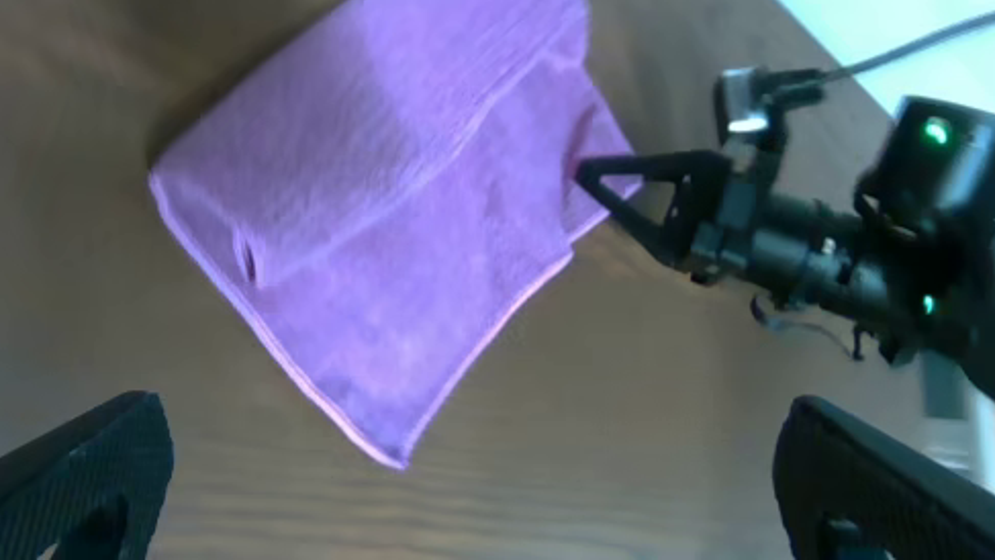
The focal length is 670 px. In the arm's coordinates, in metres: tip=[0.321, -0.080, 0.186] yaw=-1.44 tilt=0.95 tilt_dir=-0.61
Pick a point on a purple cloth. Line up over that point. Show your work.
Purple cloth: at (372, 203)
Spot straight below the gripper: (82, 361)
Error right in the picture ~ 0.108 m
Error up in the picture ~ 0.069 m
Picture right, in the arm's axes = (cos(yaw), sin(yaw)) = (cos(-1.44), sin(-1.44)) = (0.130, -0.991)
Picture up, in the arm's axes = (-sin(yaw), cos(yaw)) = (0.991, 0.130)
Move = error right * picture right + error up * picture up = 0.108 * (0.130, -0.991) + 0.069 * (0.991, 0.130) = (0.082, -0.098) m
Goal = tip + move = (0.321, -0.080) + (0.082, -0.098) = (0.403, -0.178) m
Length of the move = sqrt(0.082**2 + (-0.098)**2) = 0.128 m
Lined up to begin with (within 0.02 m)? 0.128 >= 0.02, so no
